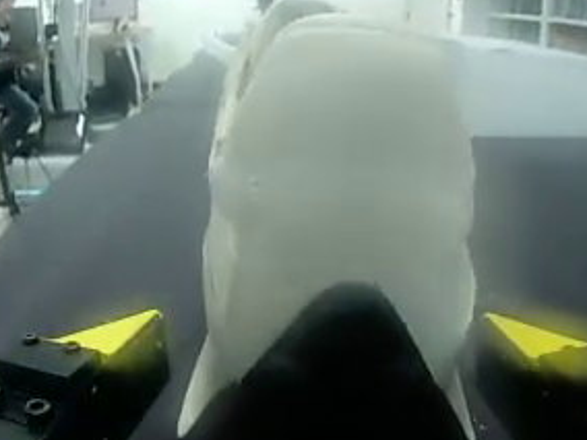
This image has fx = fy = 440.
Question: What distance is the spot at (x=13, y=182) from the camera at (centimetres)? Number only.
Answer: 174.6

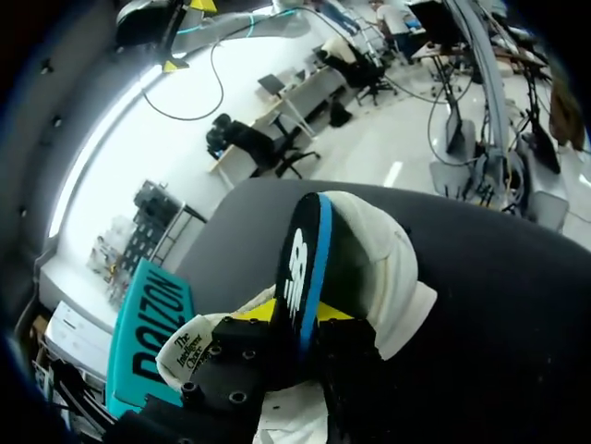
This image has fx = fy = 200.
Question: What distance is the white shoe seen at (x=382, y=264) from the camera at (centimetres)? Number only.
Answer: 9.2

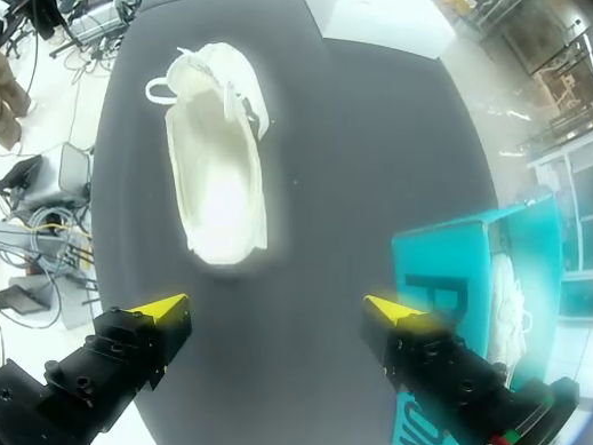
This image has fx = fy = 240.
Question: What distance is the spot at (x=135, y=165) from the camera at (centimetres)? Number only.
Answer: 26.1

